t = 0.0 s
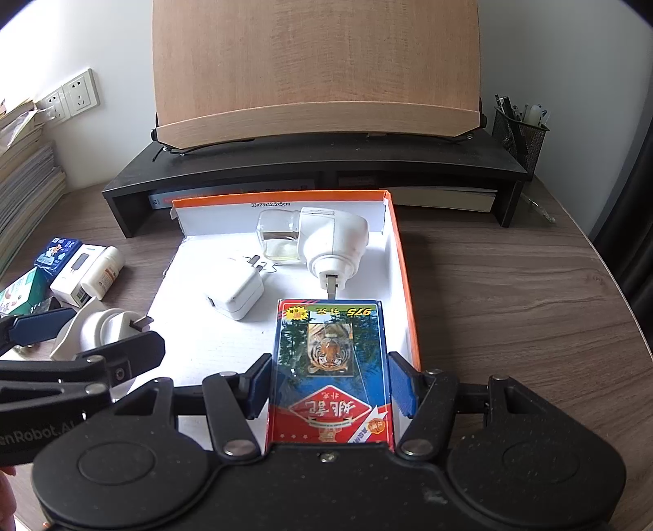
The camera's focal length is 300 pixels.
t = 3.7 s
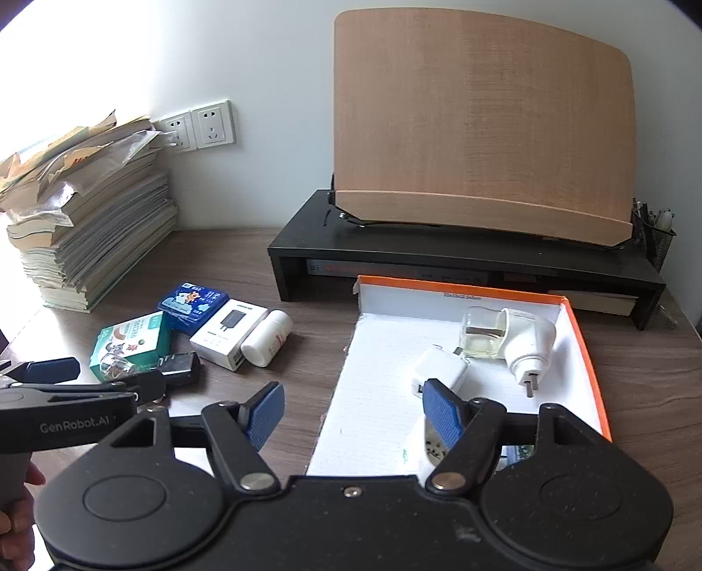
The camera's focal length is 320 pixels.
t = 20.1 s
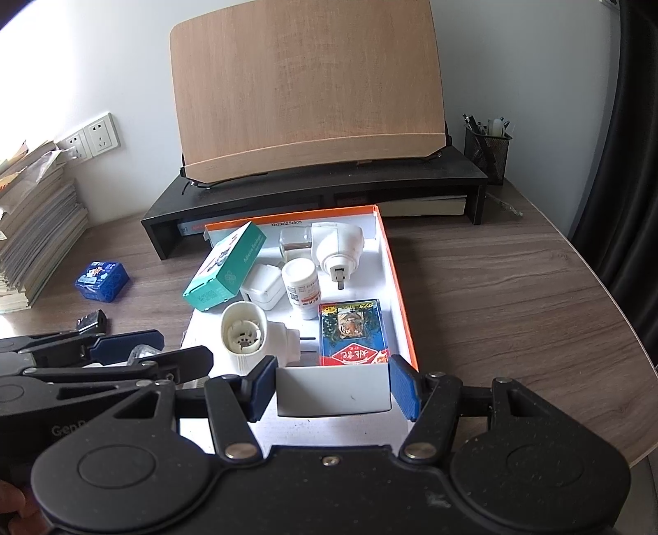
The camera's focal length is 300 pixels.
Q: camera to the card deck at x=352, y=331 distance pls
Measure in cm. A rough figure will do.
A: 27 centimeters
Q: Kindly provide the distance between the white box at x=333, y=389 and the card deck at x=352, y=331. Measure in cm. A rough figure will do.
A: 14 centimeters
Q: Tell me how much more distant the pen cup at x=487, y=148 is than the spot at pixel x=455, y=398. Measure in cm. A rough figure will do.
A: 37 centimeters
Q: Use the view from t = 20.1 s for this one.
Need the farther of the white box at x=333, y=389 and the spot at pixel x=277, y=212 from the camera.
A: the spot at pixel x=277, y=212
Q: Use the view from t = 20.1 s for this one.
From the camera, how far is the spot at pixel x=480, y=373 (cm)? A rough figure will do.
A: 24 centimeters
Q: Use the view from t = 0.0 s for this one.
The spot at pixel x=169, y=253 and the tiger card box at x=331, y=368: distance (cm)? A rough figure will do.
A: 26 centimeters
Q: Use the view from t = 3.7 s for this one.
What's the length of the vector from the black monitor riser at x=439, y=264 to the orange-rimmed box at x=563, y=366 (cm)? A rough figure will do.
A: 17 centimeters
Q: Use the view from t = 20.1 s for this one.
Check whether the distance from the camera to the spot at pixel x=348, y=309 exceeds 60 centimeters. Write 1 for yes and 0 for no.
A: 0
